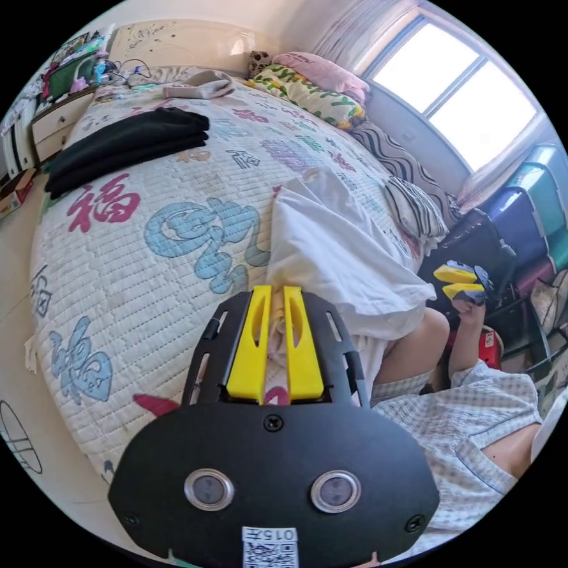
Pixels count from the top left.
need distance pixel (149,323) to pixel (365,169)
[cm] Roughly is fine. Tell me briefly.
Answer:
Just about 90 cm.
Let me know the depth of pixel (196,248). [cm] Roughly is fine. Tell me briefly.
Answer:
Somewhere near 20 cm.
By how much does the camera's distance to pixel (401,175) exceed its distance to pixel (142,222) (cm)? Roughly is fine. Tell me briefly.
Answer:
Approximately 83 cm.
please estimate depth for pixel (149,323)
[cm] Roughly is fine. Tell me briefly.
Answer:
The camera is 14 cm from pixel (149,323).
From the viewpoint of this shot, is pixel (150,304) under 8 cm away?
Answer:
No.
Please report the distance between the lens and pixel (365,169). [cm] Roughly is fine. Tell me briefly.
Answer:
I'd say 66 cm.
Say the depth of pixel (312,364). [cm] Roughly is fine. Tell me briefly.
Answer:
Roughly 7 cm.
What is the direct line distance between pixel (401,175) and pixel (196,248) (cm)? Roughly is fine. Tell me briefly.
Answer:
Looks like 147 cm.
